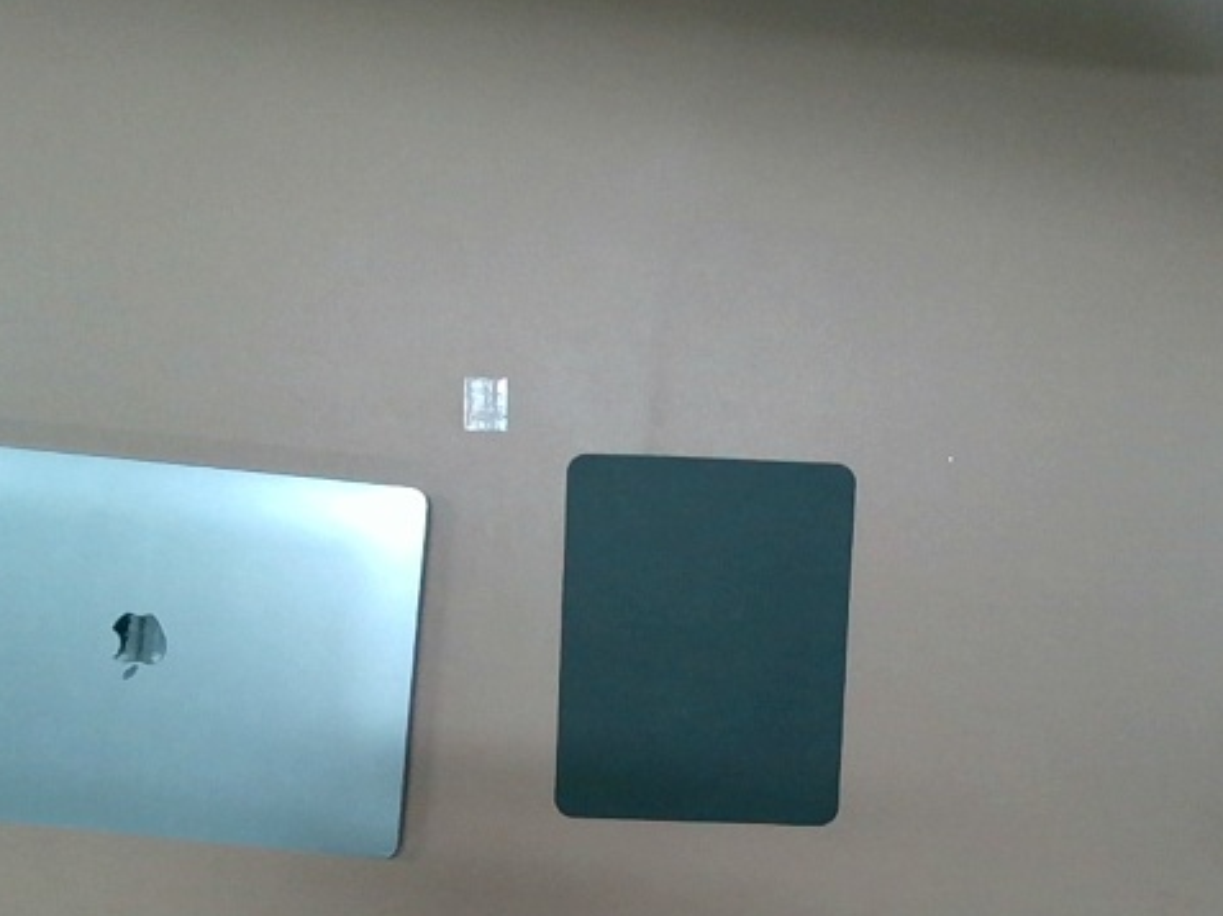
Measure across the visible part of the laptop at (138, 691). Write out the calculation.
Physical size: about 20.7 cm
Endpoints: (125, 828), (160, 466)
Size in the image = sqrt((160 - 125)^2 + (828 - 466)^2) = 364 px
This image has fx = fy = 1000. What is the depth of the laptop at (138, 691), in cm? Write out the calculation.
Distance from the camera = focal length * physical size / size in the image = 1000 * 20.7 / 364 = 56.9 cm
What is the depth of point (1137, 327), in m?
0.56
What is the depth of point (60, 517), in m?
0.55
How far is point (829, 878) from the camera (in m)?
0.57
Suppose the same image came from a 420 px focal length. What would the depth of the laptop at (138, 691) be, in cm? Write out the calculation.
Distance from the camera = focal length * physical size / size in the image = 420 * 20.7 / 364 = 23.9 cm
